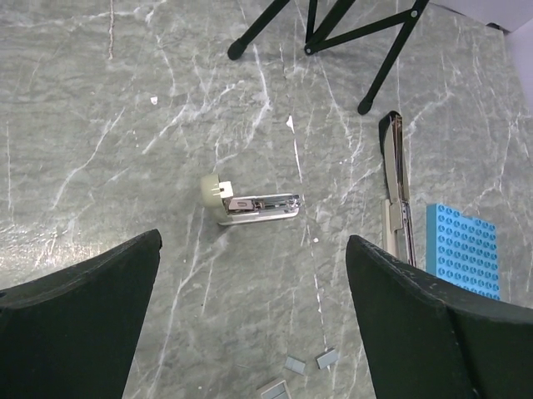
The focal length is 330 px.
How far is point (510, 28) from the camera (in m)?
0.764
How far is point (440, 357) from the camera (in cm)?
7.0
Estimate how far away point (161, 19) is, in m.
0.410
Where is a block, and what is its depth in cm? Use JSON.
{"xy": [328, 357], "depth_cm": 37.5}
